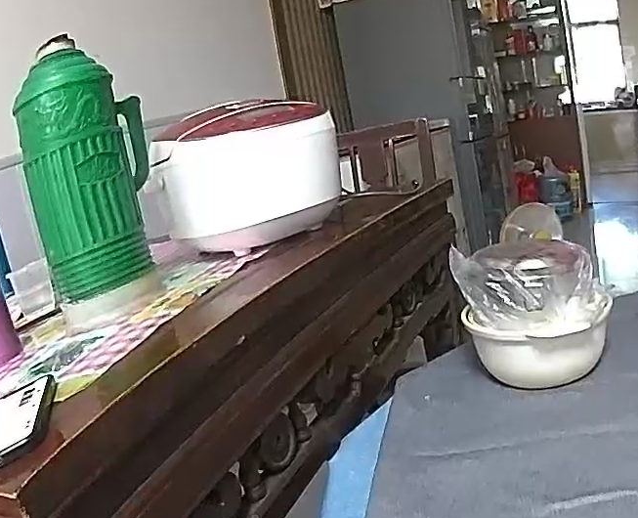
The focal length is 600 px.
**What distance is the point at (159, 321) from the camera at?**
22.7 in

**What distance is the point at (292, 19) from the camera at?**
111.4 in

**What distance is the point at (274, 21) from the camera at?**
105.7 in

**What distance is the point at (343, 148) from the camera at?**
74.0 in

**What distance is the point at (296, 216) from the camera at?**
30.4 in

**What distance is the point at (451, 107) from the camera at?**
118.4 in

